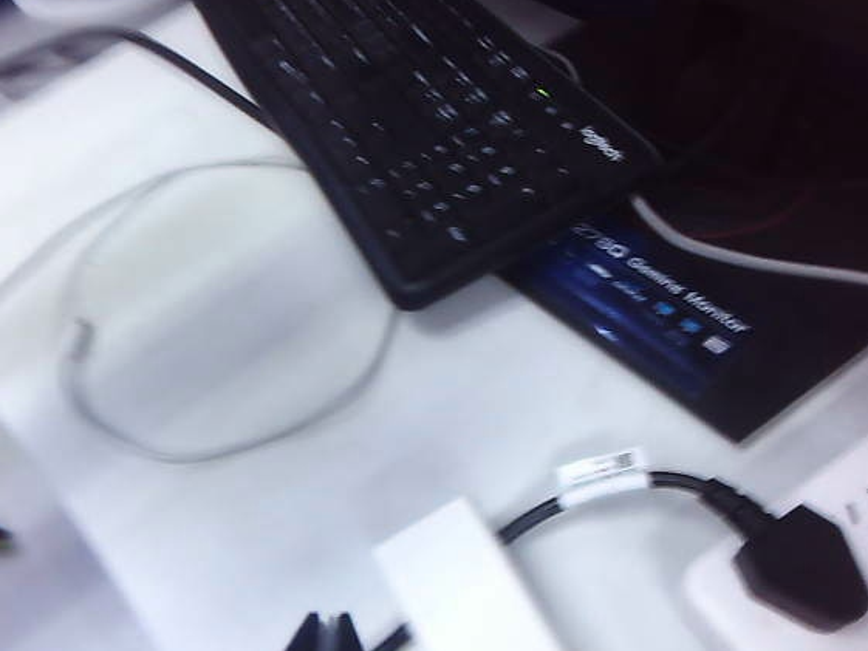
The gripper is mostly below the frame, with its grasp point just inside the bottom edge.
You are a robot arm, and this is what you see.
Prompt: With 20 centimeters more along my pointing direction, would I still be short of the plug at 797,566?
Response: no

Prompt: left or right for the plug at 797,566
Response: right

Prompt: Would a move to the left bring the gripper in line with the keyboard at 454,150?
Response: no

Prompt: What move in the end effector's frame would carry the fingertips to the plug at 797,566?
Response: 139 millimeters to the right, then 100 millimeters down, then 100 millimeters forward

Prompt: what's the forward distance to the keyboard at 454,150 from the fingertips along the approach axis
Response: 320 millimeters

